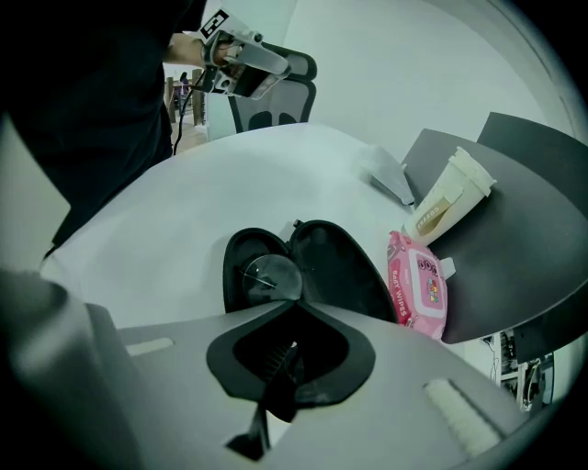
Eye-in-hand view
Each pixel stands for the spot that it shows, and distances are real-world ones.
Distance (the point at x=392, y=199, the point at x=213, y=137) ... 260.1 cm
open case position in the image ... x=344, y=262
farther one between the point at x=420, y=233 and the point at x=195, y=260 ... the point at x=420, y=233
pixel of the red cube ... no red cube in view
